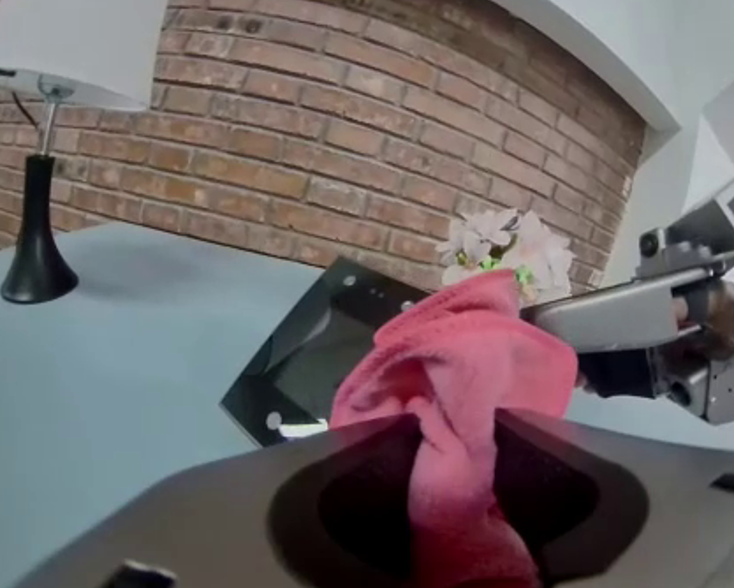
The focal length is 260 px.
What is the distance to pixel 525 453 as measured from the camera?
6.6cm

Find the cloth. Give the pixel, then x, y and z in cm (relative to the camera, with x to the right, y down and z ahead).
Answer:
[462, 384], at (3.4, 3.4, 9.2)

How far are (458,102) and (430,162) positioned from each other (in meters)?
0.14

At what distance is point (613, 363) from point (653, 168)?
80.1cm

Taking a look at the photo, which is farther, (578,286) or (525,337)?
(578,286)

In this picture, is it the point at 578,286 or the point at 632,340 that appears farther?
the point at 578,286

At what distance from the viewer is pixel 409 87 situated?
438 millimetres

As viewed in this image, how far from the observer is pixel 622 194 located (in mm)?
506

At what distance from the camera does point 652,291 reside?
79 mm

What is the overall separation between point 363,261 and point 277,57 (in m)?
0.44

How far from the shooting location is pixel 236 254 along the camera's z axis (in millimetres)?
496

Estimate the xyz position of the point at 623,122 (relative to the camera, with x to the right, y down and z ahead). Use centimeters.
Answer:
(68.8, -49.8, 43.5)

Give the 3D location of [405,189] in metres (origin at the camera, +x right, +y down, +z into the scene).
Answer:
(0.071, -0.210, 0.505)

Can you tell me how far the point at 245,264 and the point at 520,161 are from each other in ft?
1.96

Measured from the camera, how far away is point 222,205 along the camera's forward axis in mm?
500

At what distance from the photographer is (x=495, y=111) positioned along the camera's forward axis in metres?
0.45

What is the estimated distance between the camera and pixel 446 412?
0.305ft

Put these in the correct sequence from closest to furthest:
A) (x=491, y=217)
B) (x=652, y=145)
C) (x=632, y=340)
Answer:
1. (x=632, y=340)
2. (x=491, y=217)
3. (x=652, y=145)
